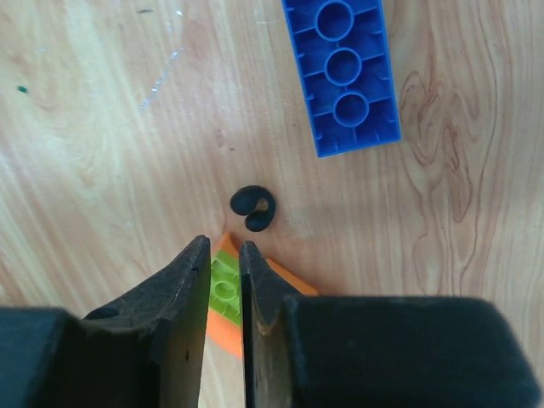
From the viewpoint of this photo, the spot at pixel (366, 219) is 207 mm away.
The photo places the spot at pixel (73, 76) at a depth of 187 mm.
In the comparison between the spot at pixel (529, 390) and the spot at pixel (160, 42), the closer to the camera is the spot at pixel (529, 390).
Going straight from the spot at pixel (160, 42) to the spot at pixel (543, 246) covers 224 mm.
